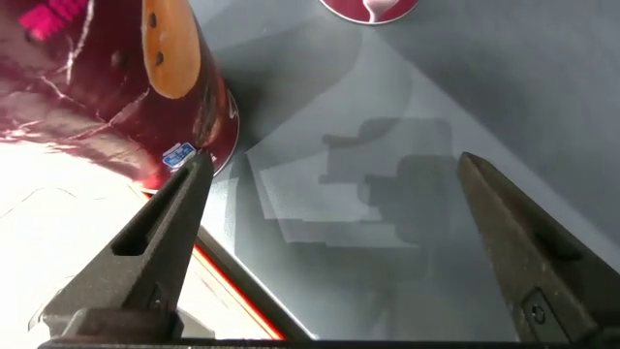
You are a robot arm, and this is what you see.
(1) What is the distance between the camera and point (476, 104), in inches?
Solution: about 6.9 in
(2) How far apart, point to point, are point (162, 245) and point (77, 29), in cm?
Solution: about 5.1 cm
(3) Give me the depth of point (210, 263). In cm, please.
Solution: about 15.1 cm
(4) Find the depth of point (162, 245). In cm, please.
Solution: about 8.2 cm
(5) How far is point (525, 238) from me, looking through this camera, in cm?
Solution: about 8.0 cm
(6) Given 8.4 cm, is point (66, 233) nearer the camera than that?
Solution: nope
